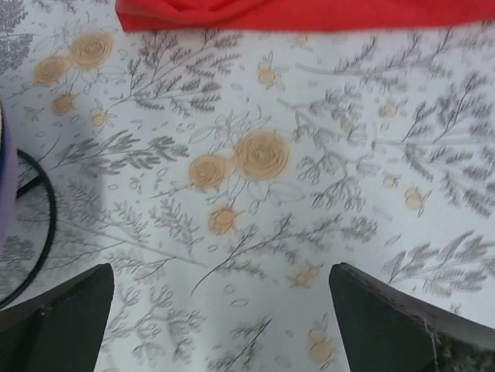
Q1. In this image, is the red cloth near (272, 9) less than 20cm from the tips of the fingers? Write 1 for yes and 0 for no.
A1. 0

